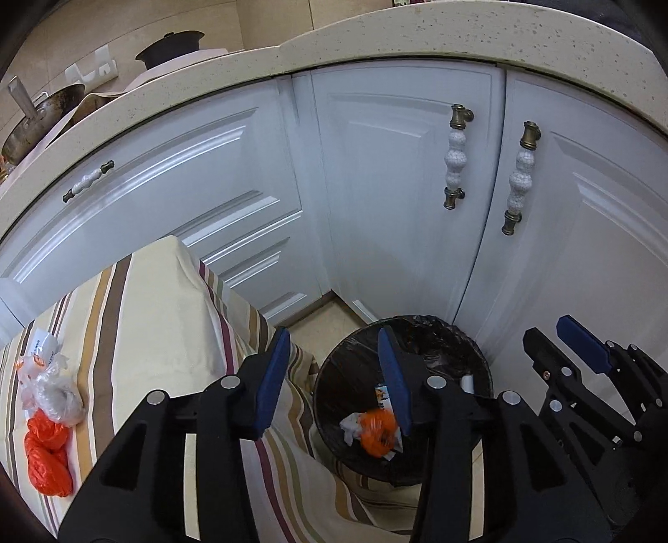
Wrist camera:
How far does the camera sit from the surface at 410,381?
About 79 mm
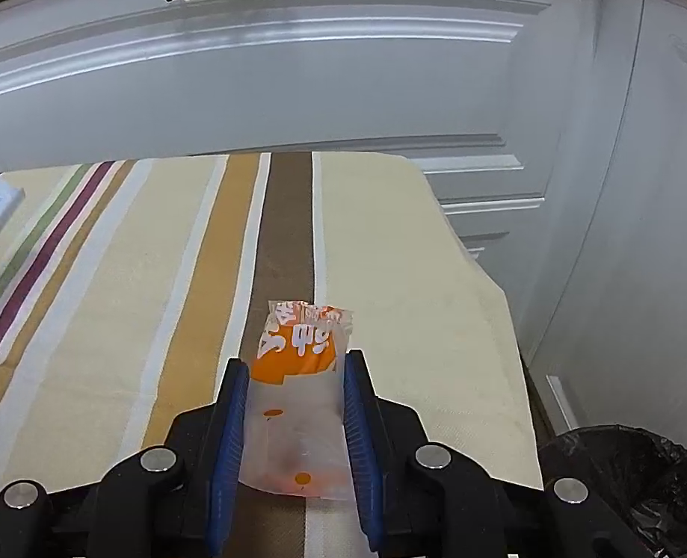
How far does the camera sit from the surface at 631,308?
About 479 mm
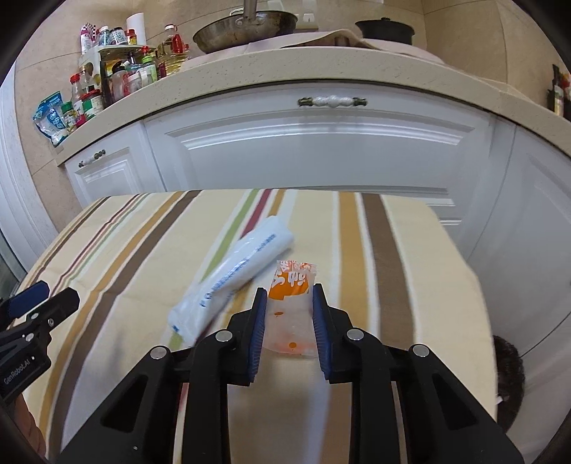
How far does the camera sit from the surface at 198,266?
About 213 mm
